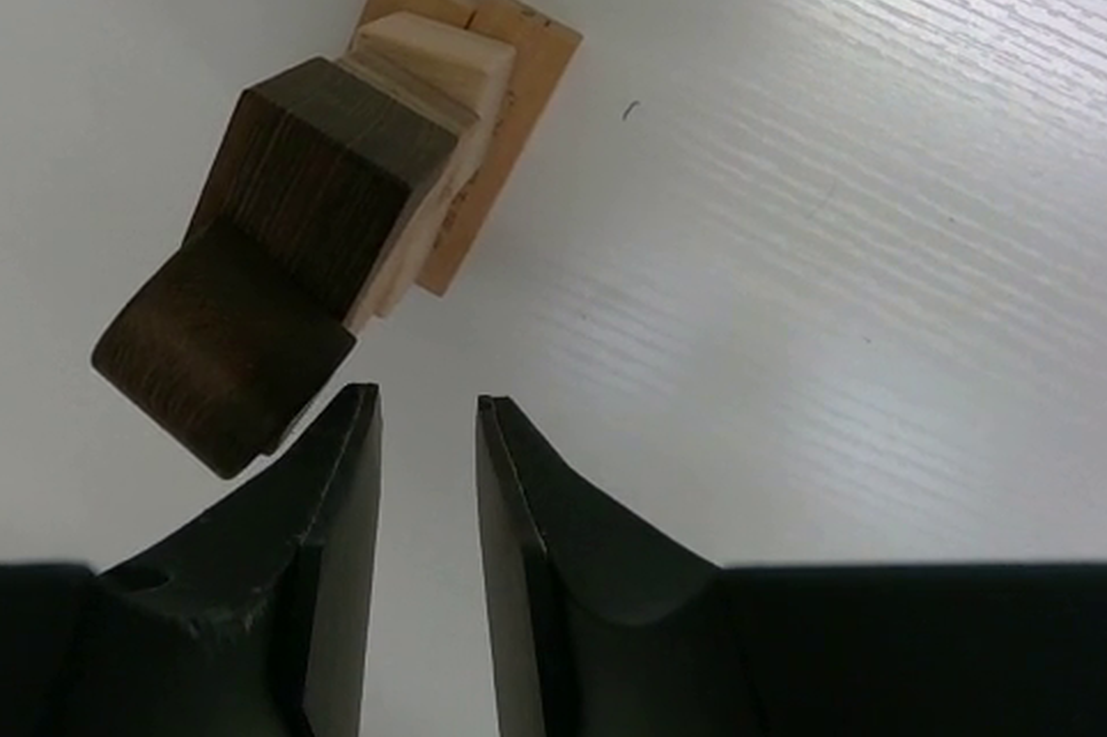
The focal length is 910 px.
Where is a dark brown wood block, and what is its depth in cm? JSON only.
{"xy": [223, 352], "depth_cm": 13.6}
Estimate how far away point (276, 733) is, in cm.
6.8
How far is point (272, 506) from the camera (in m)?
0.09
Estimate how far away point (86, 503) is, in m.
0.33
